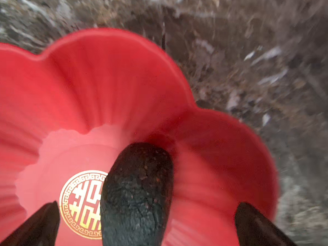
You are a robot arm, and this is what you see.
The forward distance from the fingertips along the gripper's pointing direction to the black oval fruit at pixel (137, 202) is 9 mm.
